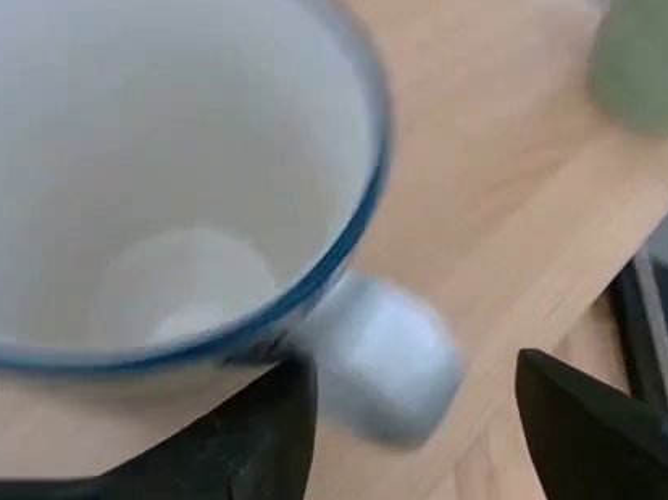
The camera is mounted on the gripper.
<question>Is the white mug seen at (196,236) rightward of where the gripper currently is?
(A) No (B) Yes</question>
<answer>A</answer>
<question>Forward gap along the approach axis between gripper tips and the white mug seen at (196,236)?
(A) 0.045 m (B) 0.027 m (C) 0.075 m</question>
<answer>C</answer>
